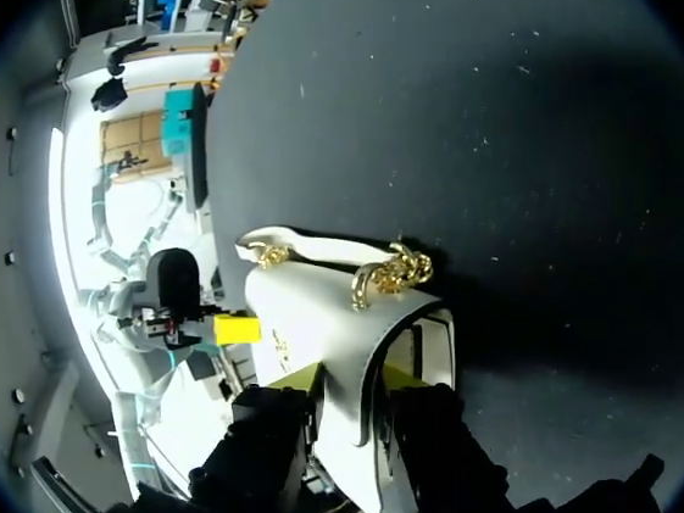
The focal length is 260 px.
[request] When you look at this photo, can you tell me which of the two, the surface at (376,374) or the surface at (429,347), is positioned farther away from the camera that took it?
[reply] the surface at (429,347)
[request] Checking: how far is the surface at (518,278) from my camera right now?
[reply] 8.1 cm
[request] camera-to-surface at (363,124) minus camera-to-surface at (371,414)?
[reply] 4.9 cm
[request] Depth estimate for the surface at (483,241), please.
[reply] 9.2 cm
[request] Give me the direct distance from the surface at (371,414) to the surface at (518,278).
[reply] 7.7 cm
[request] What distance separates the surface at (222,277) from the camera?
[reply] 66.4 cm
